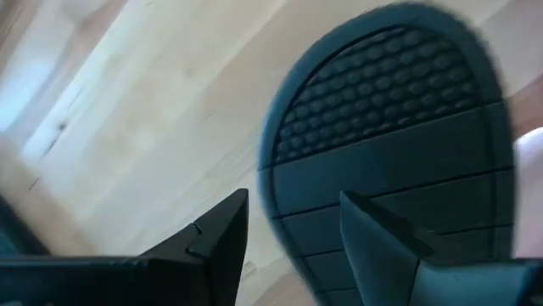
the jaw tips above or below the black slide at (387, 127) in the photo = Below.
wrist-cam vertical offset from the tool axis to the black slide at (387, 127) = 23 mm up.
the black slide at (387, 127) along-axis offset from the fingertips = 31 mm.
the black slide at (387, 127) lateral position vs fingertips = 44 mm to the right.
